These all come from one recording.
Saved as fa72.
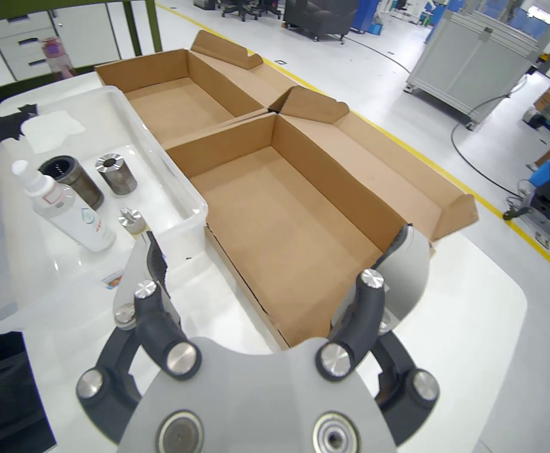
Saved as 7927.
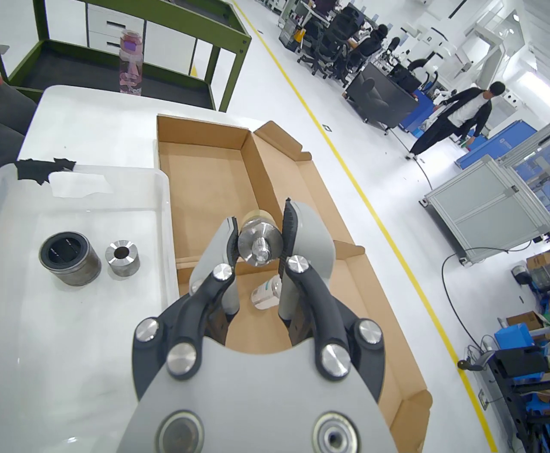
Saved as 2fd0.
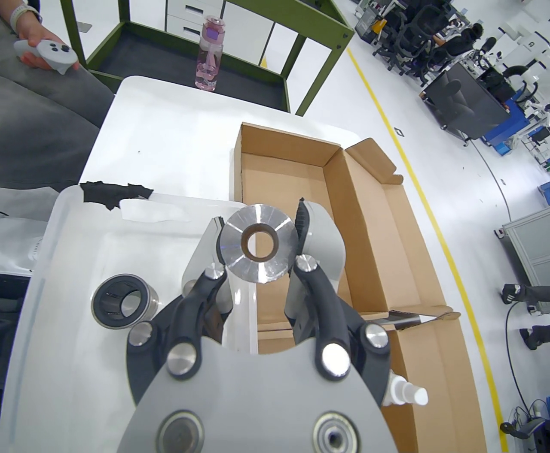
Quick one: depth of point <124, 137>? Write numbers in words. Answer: Thirty-five centimetres.
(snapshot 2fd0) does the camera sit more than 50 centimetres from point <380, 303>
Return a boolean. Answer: False
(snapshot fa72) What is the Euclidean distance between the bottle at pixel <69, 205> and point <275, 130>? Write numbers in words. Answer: Thirty-three centimetres.
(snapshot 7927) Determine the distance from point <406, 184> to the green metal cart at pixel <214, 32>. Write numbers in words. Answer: Two hundred ninety-three centimetres.
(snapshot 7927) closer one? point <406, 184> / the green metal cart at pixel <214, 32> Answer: The green metal cart at pixel <214, 32>.
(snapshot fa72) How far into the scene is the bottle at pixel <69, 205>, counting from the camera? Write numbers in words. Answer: Twenty centimetres.
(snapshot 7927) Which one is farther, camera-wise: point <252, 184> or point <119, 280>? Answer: Point <252, 184>.
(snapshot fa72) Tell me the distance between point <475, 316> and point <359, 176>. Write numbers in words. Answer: Twenty-eight centimetres.
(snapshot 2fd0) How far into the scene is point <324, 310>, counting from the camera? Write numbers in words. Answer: Seven centimetres.
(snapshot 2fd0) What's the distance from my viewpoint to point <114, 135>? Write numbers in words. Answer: Thirty-four centimetres.
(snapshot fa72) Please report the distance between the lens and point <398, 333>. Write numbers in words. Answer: Twenty-six centimetres.
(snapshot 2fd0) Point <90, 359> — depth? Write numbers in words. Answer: Twenty-two centimetres.
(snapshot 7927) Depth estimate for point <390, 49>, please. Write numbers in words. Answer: Two hundred ninety-three centimetres.
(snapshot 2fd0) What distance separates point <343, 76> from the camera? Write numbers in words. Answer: Two hundred twenty-three centimetres.
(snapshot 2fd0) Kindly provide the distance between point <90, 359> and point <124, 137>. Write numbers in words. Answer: Thirty-three centimetres.
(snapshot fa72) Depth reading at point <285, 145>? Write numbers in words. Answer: Thirty-nine centimetres.
